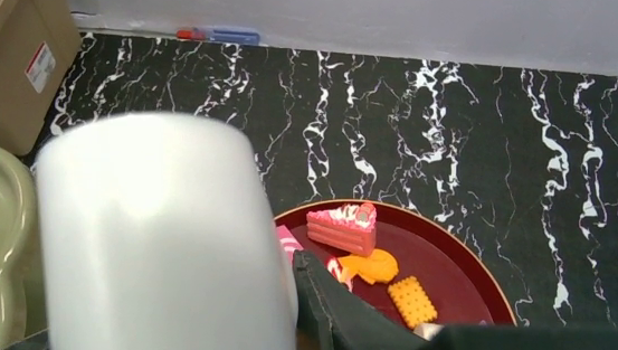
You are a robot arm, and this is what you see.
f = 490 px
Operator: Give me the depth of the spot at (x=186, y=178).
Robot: 8.9 centimeters
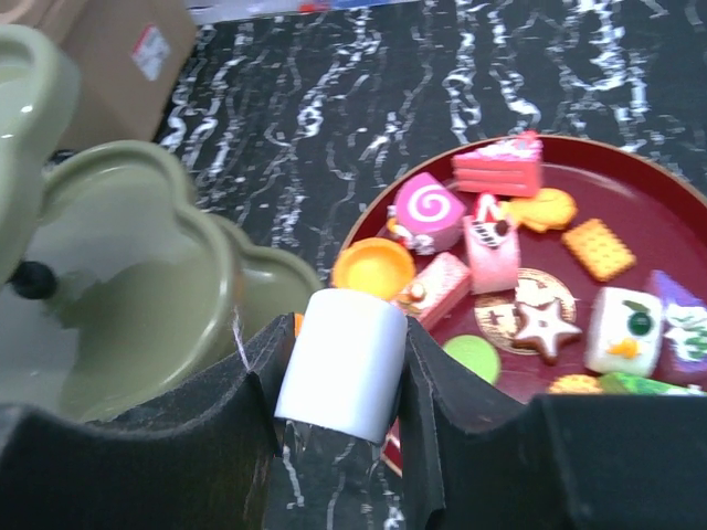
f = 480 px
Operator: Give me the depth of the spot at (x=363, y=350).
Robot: 10.7 centimeters
